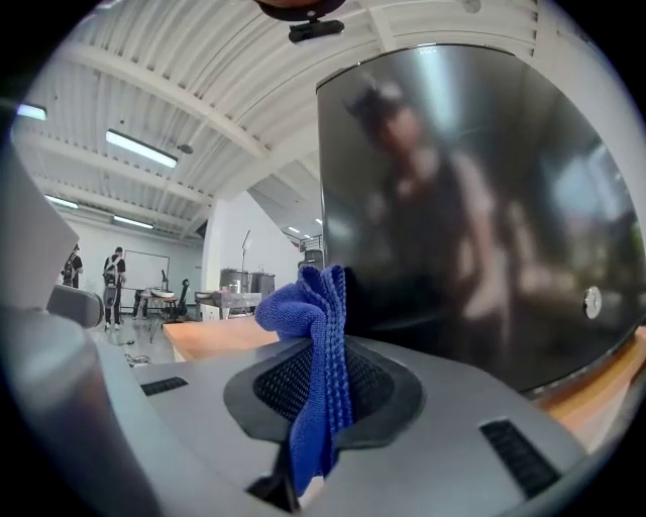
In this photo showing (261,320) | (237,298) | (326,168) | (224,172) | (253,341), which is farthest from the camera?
(224,172)

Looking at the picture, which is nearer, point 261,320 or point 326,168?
point 261,320

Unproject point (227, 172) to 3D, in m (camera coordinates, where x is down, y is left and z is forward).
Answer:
(-1.578, 1.804, 2.249)

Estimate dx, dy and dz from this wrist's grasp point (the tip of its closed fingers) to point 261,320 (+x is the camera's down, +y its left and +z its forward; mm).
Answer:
(-6, 43, 0)

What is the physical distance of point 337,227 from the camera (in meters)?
0.12

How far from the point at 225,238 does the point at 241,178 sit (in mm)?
1395

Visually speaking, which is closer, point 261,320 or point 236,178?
point 261,320

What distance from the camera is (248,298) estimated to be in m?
1.64

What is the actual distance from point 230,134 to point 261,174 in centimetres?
77.9

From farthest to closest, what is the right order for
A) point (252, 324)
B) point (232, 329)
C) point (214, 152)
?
point (214, 152)
point (252, 324)
point (232, 329)

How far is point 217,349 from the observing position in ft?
0.91

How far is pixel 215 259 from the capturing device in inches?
101.58

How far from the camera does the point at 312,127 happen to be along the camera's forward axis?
5.363 ft

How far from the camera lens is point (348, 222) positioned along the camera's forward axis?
0.381 feet

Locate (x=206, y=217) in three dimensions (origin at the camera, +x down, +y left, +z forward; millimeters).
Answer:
(-1013, 2926, 3058)

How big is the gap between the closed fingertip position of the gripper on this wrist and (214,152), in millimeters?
2998

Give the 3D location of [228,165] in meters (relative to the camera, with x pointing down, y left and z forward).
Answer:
(-1.618, 1.693, 2.102)

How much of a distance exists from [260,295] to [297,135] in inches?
86.59

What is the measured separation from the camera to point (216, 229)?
2632mm

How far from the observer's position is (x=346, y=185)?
0.12 metres

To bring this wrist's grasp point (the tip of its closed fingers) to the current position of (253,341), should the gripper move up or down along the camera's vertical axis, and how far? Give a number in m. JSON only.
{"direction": "down", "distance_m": 0.164}

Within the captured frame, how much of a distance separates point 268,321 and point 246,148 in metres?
2.45

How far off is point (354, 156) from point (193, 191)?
387.0 centimetres

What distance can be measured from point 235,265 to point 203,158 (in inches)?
88.40

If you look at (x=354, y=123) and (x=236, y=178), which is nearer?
(x=354, y=123)

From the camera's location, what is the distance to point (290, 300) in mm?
108

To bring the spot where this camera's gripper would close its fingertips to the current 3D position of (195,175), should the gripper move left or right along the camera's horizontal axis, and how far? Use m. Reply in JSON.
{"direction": "left", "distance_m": 2.454}
